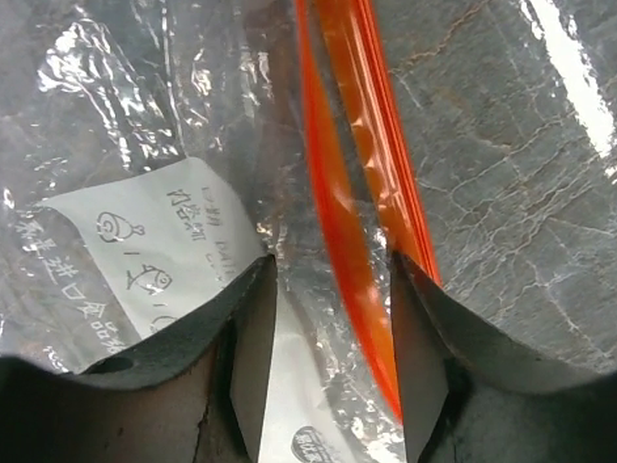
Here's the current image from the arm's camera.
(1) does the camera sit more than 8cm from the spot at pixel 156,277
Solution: Yep
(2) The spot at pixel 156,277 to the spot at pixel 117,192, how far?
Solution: 3.0cm
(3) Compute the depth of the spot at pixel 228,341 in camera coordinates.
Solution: 9.2cm
